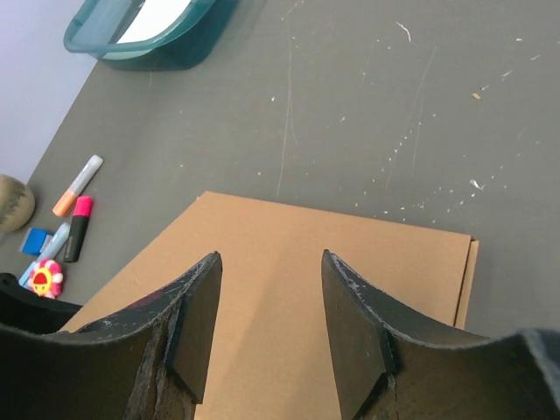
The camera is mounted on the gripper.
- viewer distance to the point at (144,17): 66 centimeters
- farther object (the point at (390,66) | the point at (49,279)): The point at (49,279)
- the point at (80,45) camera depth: 62 centimeters
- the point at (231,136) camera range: 47 centimeters
